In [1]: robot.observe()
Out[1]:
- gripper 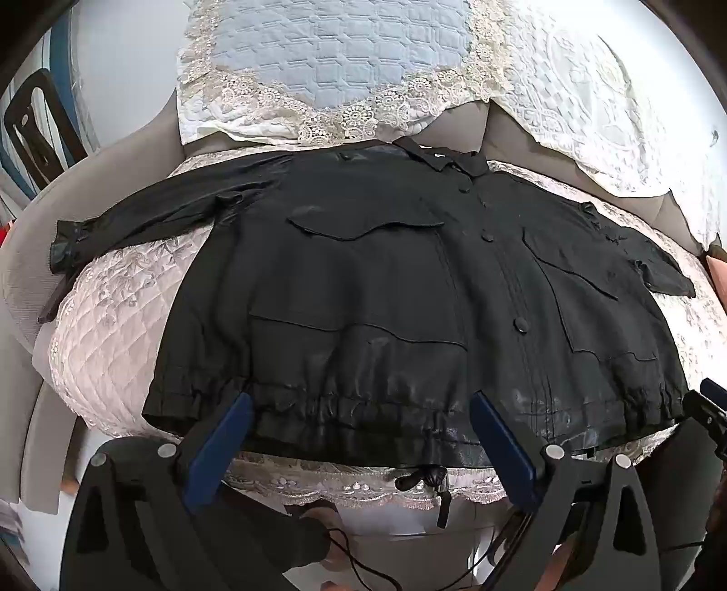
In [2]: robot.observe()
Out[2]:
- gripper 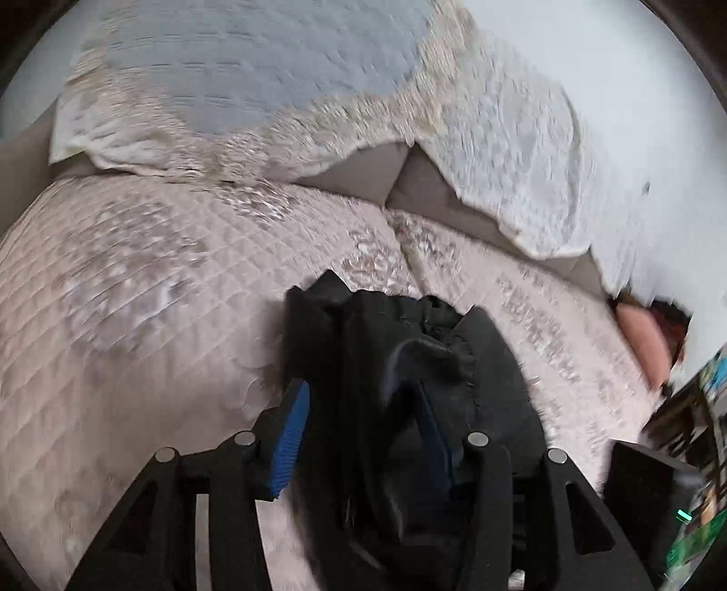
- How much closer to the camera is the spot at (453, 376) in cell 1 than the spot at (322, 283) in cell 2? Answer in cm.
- 8.5 cm.
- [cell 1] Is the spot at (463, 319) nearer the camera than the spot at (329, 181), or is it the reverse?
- The spot at (463, 319).
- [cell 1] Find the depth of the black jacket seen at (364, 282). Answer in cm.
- 22.2 cm.
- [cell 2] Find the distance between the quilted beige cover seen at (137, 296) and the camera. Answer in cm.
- 19.5 cm.
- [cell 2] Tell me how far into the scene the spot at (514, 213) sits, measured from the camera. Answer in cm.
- 54.7 cm.
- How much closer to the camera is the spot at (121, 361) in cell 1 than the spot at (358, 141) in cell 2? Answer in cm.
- 22.7 cm.
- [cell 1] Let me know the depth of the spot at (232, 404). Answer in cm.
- 9.1 cm.
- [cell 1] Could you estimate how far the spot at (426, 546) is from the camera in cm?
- 43.6 cm.
